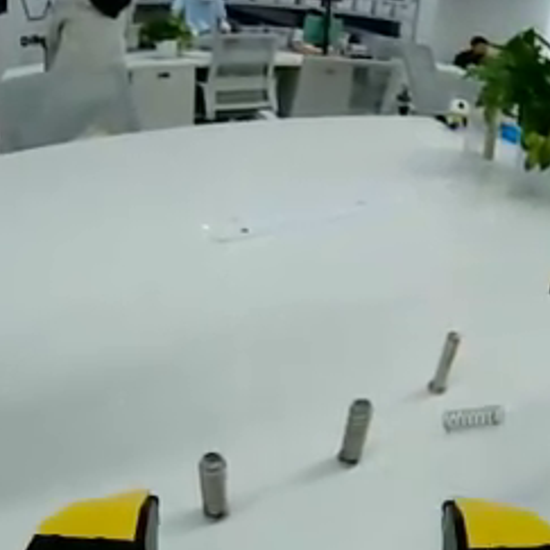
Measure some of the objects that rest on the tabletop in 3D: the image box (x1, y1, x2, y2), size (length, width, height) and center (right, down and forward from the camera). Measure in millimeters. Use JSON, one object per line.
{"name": "metal cylinder", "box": [199, 453, 229, 521], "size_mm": [16, 10, 56], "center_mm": [-37, 130, 262]}

